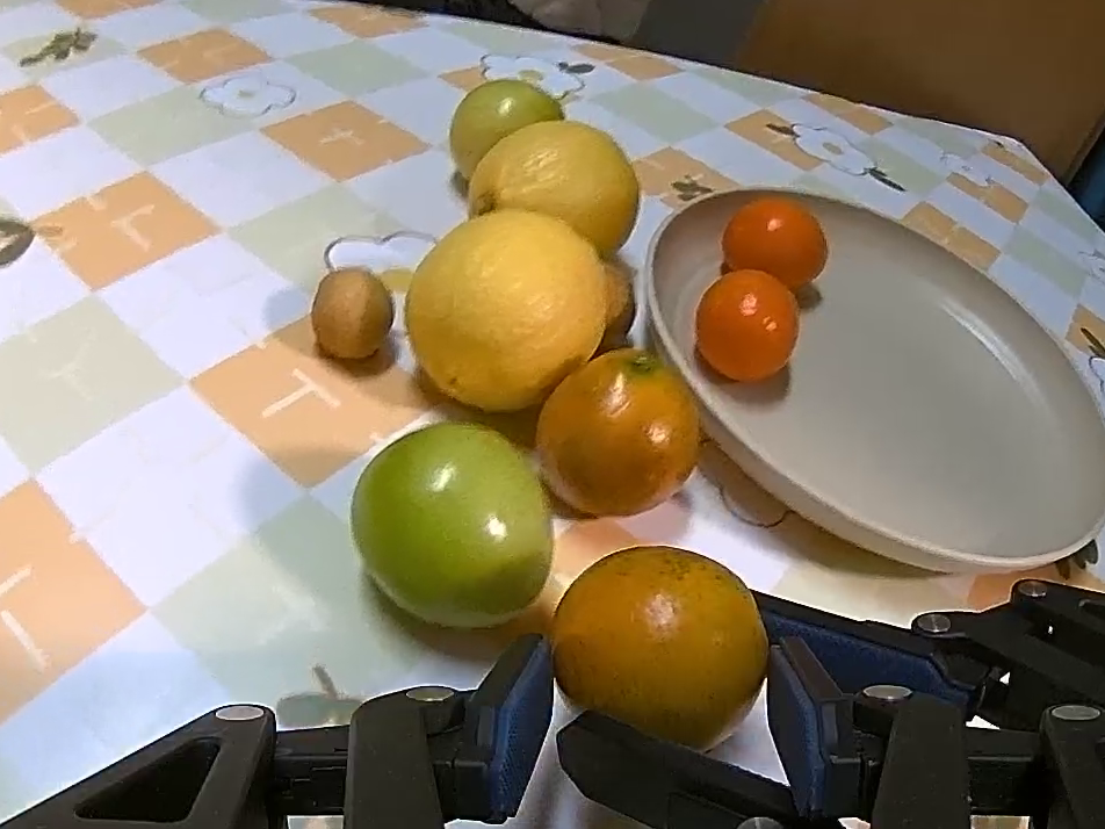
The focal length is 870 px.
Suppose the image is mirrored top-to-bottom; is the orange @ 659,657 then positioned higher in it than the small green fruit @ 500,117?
yes
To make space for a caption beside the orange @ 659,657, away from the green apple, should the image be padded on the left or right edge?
right
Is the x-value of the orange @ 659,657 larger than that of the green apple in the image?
yes
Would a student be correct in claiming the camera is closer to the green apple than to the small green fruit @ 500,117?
yes
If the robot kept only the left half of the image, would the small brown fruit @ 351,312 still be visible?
yes
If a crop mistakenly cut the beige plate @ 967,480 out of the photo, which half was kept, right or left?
left
